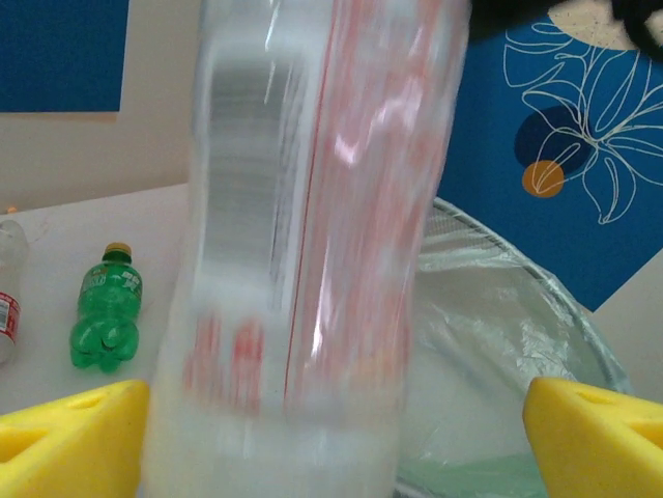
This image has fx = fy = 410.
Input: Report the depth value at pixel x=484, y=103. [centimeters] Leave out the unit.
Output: 67.3
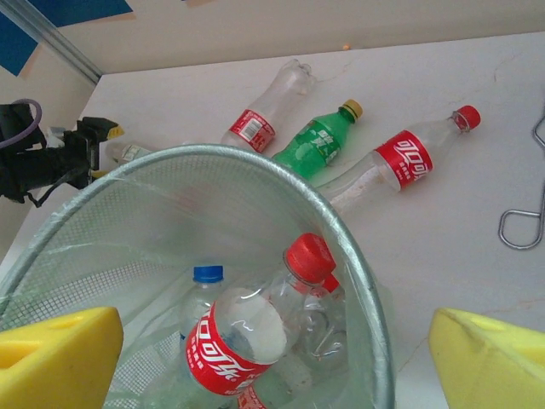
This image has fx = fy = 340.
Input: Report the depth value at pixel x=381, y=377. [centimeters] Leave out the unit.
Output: 12.6
